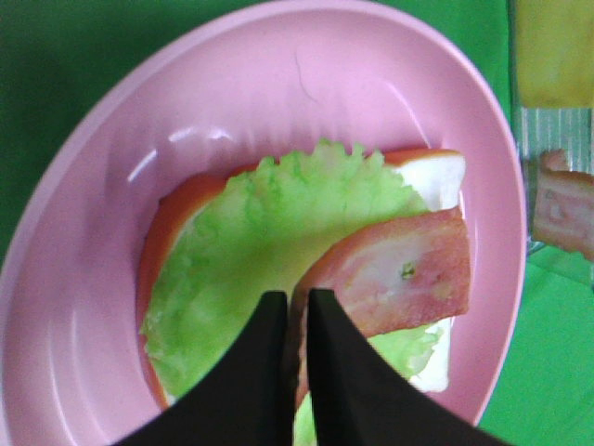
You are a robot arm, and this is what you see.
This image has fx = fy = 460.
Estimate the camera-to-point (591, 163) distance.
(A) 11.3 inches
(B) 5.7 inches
A
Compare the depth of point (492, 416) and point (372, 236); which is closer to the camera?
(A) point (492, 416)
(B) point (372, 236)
B
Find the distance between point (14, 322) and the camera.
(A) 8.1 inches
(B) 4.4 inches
B
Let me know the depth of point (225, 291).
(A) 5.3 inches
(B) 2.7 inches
A
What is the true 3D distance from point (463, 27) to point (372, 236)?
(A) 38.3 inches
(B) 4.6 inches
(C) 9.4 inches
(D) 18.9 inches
B
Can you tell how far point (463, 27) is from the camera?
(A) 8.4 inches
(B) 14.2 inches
A
